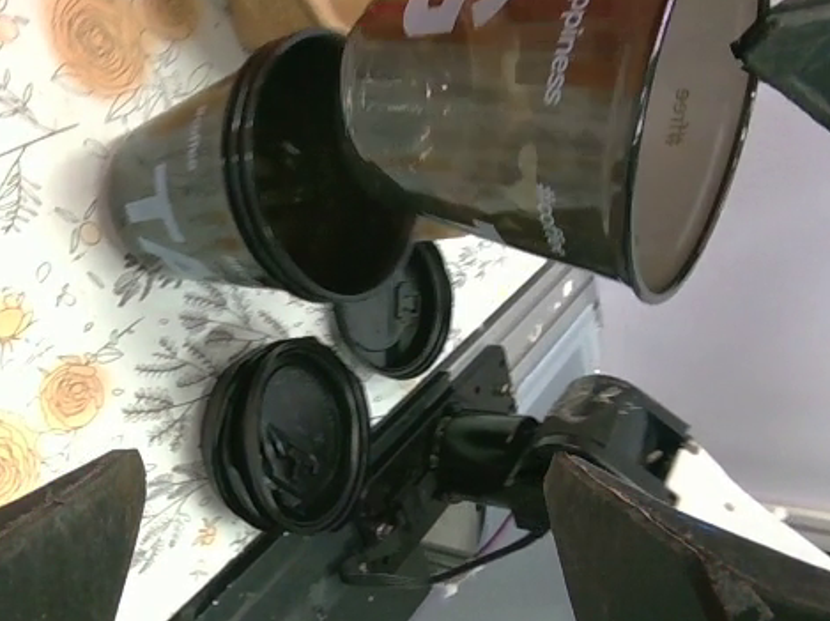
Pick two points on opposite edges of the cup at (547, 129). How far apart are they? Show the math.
Actual size ≈ 11.3 cm
Endpoints: (347, 129), (744, 129)
Size in the image = 744 - 347 = 397 px
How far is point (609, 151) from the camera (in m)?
0.142
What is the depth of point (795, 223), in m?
0.541
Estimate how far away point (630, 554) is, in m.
0.106
